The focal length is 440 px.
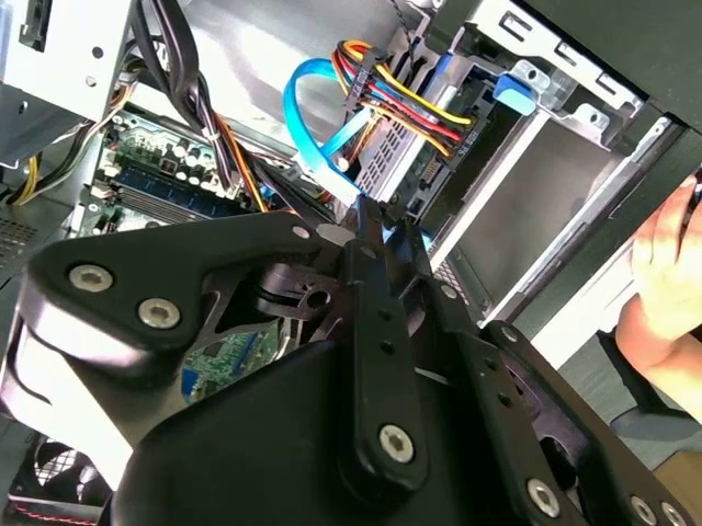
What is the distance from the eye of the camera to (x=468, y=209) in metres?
0.202

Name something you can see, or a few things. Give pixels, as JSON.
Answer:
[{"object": "blue cable", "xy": [293, 113]}]

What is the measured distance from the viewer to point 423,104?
0.169 metres

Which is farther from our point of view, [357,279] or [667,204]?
[667,204]

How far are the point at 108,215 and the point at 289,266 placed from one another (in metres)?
0.280

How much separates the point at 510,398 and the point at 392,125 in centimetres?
17.4

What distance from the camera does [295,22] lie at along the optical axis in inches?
11.29

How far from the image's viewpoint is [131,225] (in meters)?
0.337

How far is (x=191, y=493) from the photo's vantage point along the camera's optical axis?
2.07 inches

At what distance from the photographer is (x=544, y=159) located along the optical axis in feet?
0.843

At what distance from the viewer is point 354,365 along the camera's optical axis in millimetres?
76

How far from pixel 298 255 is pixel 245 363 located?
0.315 metres

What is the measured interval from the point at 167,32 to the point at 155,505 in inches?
7.12

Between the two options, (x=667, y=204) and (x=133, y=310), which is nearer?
(x=133, y=310)

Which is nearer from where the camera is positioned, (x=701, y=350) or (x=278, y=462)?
(x=278, y=462)

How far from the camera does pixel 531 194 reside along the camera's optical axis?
259 millimetres

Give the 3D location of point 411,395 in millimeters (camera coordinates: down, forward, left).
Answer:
(23, 74, -11)

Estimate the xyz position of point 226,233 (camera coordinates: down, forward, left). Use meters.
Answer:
(-0.006, 0.097, 0.027)
